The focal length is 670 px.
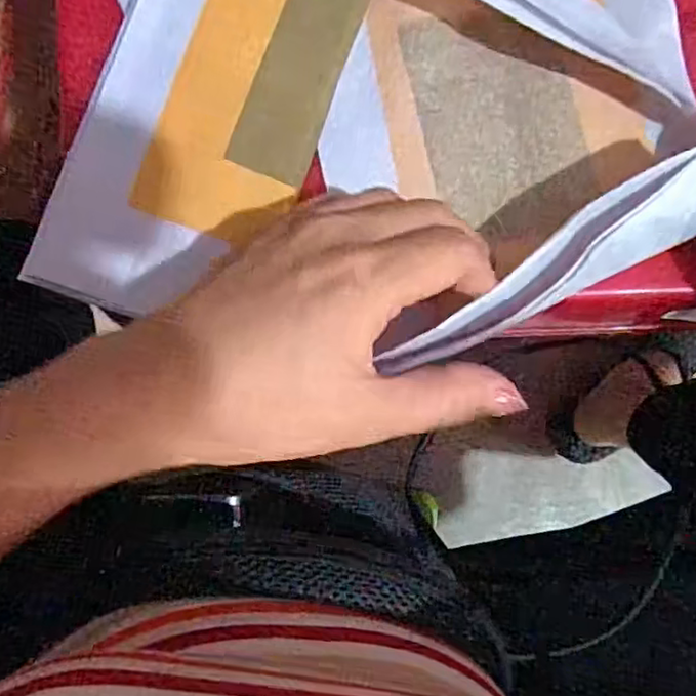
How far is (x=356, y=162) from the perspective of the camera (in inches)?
11.97

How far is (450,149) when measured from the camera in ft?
1.001

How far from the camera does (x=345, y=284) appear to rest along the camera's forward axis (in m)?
0.206

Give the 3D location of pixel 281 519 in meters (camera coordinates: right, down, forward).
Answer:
(-0.040, 0.107, 0.410)

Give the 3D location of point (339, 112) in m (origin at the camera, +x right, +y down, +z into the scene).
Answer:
(-0.003, -0.103, 0.307)

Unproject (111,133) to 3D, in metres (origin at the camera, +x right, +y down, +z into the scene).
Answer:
(-0.096, -0.086, 0.289)

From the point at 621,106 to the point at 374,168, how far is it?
0.116 metres

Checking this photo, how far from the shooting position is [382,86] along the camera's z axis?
1.012 ft

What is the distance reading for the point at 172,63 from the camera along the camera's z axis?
0.296m

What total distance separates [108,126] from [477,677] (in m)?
0.273

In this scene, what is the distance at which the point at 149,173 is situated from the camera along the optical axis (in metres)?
0.288

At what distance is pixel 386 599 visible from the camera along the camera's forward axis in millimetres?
405

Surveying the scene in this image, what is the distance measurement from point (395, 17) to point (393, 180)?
0.240 ft

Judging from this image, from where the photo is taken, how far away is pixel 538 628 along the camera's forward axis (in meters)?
0.392

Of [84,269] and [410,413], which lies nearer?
[410,413]

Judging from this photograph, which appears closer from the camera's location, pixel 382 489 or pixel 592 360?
pixel 382 489

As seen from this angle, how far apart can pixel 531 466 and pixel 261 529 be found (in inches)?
17.38

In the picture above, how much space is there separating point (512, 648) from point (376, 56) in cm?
33.2

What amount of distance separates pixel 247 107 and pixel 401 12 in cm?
8.3

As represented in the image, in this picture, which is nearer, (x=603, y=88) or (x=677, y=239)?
(x=677, y=239)

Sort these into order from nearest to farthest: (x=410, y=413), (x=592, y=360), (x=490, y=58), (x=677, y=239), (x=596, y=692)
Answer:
1. (x=410, y=413)
2. (x=677, y=239)
3. (x=490, y=58)
4. (x=596, y=692)
5. (x=592, y=360)

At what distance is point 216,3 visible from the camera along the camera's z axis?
0.992 ft

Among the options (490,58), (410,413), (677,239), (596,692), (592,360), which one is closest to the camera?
(410,413)
